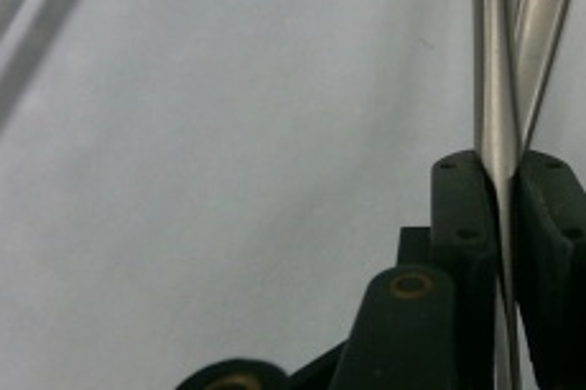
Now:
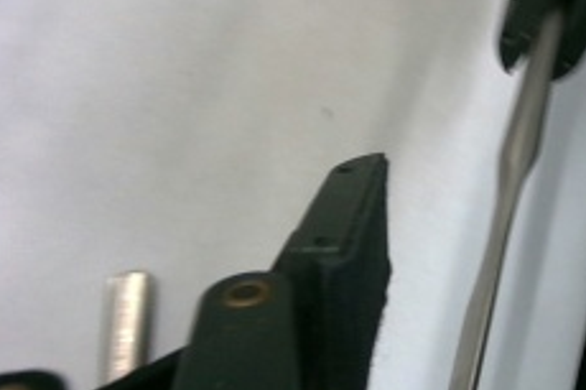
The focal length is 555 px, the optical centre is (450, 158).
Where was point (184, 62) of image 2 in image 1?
out of view
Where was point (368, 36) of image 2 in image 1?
out of view
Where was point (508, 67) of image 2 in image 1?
moved
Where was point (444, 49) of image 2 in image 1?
out of view
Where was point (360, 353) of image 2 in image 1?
on the gripper
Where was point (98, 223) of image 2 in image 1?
out of view
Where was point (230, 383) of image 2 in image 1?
on the gripper
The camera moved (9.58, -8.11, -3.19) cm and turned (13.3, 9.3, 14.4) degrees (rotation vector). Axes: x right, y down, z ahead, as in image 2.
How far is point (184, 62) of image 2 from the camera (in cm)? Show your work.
Same point in image 1: out of view, so can't triangulate
Estimated depth ≈ 19.8 cm
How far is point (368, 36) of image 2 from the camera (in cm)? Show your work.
Same point in image 1: out of view, so can't triangulate
Estimated depth ≈ 20.7 cm
